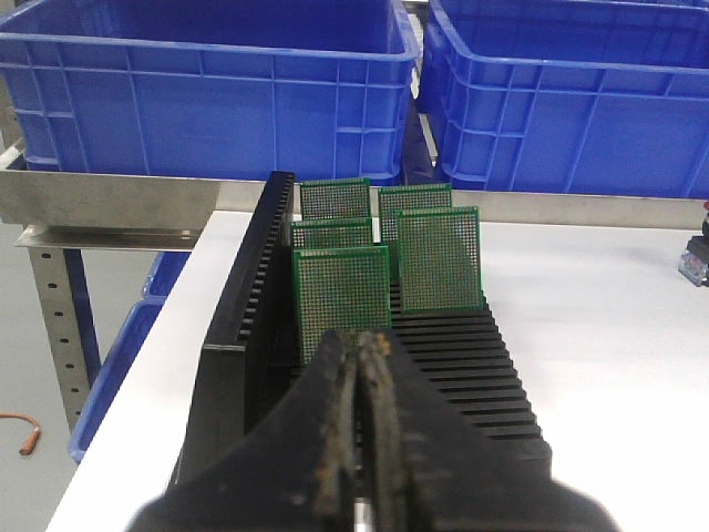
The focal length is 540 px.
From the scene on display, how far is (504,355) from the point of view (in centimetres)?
35.1

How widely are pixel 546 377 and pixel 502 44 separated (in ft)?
1.93

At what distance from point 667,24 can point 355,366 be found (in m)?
0.91

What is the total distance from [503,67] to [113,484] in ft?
1.56

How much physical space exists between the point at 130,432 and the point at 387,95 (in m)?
0.38

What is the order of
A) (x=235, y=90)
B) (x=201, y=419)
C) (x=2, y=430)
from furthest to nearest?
(x=2, y=430) > (x=235, y=90) > (x=201, y=419)

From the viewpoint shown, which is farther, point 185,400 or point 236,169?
point 236,169

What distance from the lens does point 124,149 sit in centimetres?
58.4

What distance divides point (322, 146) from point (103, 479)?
38.4cm

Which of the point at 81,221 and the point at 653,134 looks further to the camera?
the point at 81,221

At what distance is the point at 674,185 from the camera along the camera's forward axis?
62.4 centimetres

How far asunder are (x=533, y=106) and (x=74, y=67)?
45.5 centimetres

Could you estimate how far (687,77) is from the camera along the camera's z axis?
0.55m

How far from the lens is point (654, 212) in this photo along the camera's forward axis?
0.63 meters

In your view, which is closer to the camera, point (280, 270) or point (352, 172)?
point (280, 270)

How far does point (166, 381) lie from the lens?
36.4 cm

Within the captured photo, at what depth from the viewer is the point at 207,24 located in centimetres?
81.3

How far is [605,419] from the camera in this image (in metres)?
0.36

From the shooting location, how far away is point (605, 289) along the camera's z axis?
0.50m

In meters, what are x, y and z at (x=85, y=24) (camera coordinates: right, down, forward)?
(-0.357, -0.286, 0.725)

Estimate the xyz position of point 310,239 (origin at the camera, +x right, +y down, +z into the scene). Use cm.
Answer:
(-3.2, -0.1, 38.6)

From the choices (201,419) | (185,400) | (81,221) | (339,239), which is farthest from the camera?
(81,221)

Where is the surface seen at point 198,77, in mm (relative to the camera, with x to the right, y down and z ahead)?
(-154, -161, 536)
